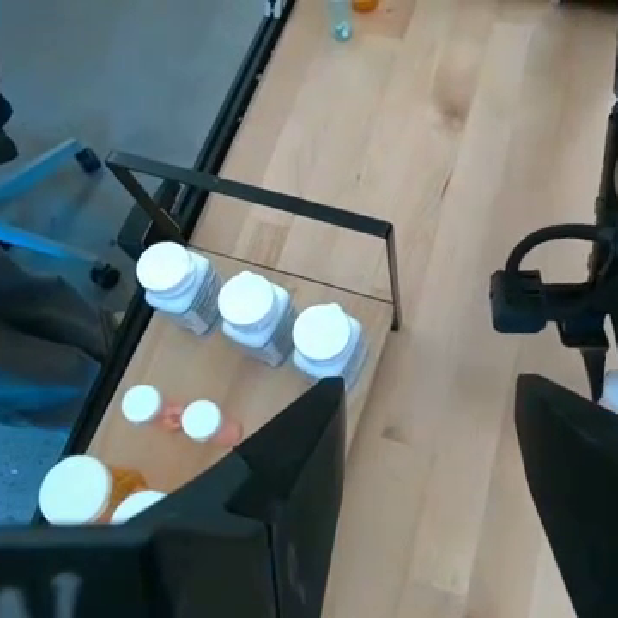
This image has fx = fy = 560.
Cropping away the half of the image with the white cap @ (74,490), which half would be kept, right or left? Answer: Right
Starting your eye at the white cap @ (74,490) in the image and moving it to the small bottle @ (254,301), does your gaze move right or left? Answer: Right
